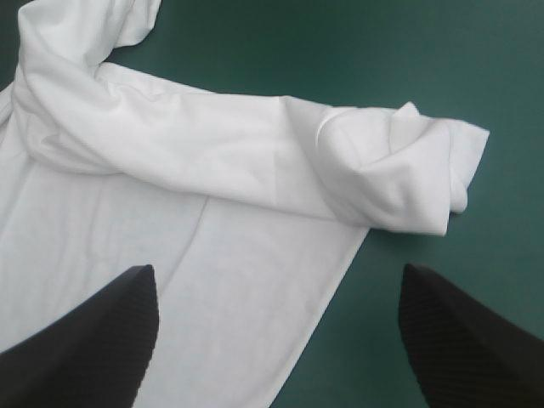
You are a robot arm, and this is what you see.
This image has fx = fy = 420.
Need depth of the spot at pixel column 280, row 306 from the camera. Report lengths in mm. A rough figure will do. 330 mm.
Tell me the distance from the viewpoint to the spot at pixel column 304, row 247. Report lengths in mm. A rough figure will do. 339 mm.
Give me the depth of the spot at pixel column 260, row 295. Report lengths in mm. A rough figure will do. 332 mm.
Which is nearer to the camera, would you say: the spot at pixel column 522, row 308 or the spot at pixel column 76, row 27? The spot at pixel column 522, row 308.
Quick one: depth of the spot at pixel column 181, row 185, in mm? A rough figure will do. 376 mm.
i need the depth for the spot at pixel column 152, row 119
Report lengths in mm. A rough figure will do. 396 mm.
